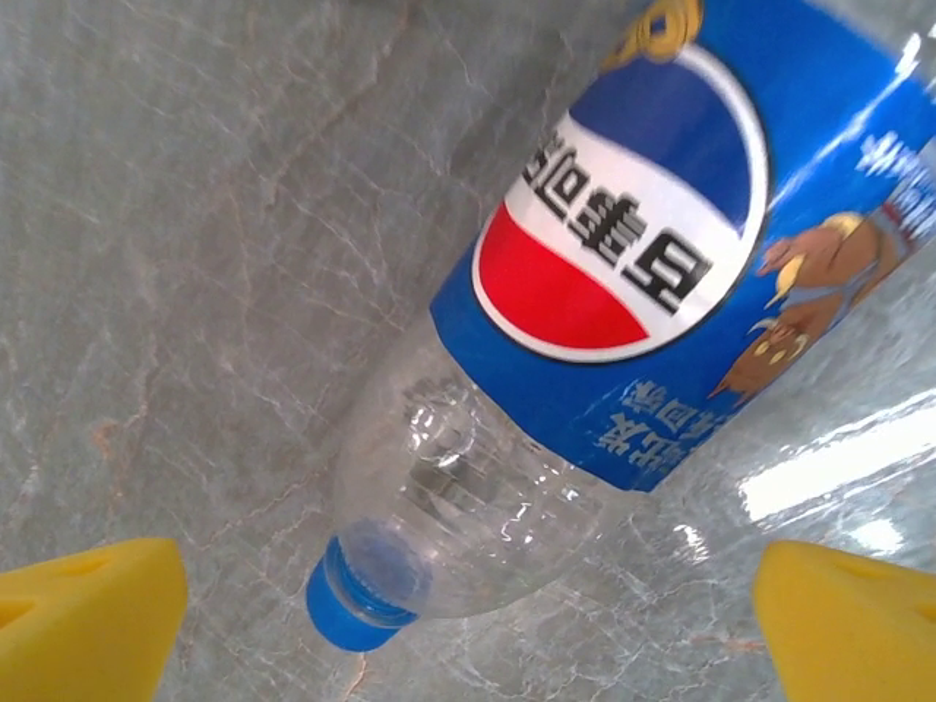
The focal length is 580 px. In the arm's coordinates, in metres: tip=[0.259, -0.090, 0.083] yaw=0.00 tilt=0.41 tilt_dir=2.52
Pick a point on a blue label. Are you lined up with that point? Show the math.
Blue label: at (644, 249)
Spot straight below the gripper: (503, 508)
Offset right in the picture ≈ 0.025 m
Offset up in the picture ≈ 0.050 m
Picture right, in the arm's axes = (cos(yaw), sin(yaw)) = (cos(0.00), sin(0.00)) = (1.000, 0.000)
Picture up, in the arm's axes = (-sin(yaw), cos(yaw)) = (0.000, 1.000)
Move = offset right * picture right + offset up * picture up = 0.025 * (1.000, 0.000) + 0.050 * (0.000, 1.000) = (0.025, 0.050) m
Target = tip + move = (0.259, -0.090) + (0.025, 0.050) = (0.284, -0.040) m
Distance to move = sqrt(0.025^2 + 0.050^2) = 0.056 m
Lined up (within 0.02 m)? 0.056 >= 0.02, so no
